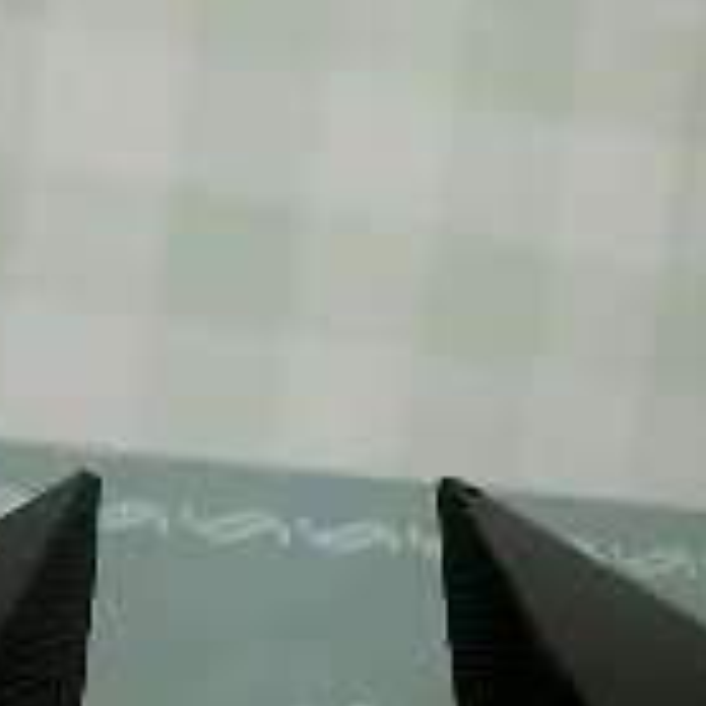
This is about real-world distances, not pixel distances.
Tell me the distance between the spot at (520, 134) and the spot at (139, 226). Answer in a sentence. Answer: The distance separating the spot at (520, 134) and the spot at (139, 226) is roughly 115 millimeters.
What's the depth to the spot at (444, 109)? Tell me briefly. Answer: The depth of the spot at (444, 109) is 350 millimeters.
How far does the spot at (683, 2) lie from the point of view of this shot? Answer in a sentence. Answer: The range from the camera to the spot at (683, 2) is 371 millimeters.
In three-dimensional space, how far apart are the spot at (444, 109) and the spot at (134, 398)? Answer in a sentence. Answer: The segment joining the spot at (444, 109) and the spot at (134, 398) has a length of 120 millimeters.
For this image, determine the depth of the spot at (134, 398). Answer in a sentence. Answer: The range from the camera to the spot at (134, 398) is 329 millimeters.
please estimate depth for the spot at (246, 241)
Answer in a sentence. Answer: The spot at (246, 241) lies at roughly 335 millimeters from the camera.
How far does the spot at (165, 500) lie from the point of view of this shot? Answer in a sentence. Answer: The spot at (165, 500) has a depth from the camera of 333 millimeters.
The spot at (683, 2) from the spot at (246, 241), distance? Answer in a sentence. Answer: The real-world distance between the spot at (683, 2) and the spot at (246, 241) is approximately 153 millimeters.
